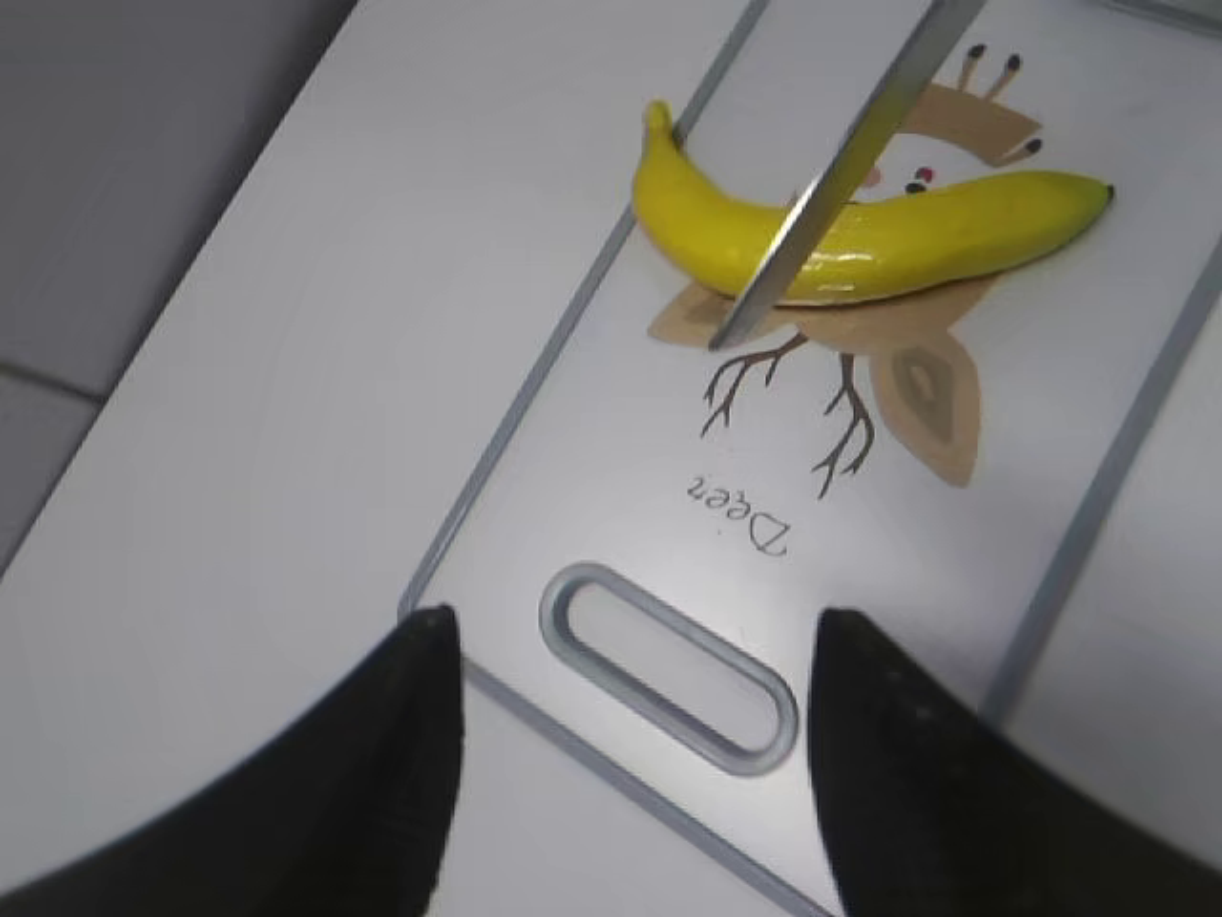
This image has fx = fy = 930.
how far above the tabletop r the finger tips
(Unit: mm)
246

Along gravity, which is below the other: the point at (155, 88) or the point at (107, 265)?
point at (107, 265)

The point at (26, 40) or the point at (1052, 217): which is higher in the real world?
point at (26, 40)

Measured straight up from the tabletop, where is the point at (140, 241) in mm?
26

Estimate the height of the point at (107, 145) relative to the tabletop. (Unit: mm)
65

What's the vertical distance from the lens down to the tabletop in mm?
365

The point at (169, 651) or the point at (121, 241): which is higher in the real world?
point at (121, 241)

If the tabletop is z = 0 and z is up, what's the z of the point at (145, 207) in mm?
33

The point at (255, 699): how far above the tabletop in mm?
0

